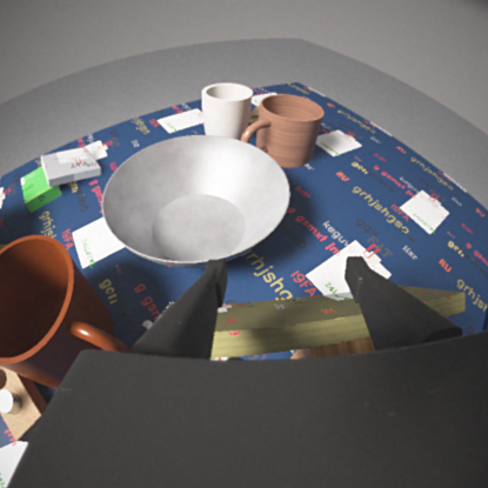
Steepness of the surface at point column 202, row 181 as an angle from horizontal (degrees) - 53 degrees
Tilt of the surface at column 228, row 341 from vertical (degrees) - 55 degrees
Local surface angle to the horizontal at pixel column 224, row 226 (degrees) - 0 degrees
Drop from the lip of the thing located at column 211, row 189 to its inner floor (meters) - 0.05 metres
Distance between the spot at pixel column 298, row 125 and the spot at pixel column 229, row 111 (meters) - 0.09 metres
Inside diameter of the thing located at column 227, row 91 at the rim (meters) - 0.06 metres
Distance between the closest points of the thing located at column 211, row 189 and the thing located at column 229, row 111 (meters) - 0.07 metres
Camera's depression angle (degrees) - 52 degrees
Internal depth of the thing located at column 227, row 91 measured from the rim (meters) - 0.07 metres
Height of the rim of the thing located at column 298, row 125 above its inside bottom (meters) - 0.06 metres
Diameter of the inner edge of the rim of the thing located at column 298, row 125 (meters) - 0.08 metres
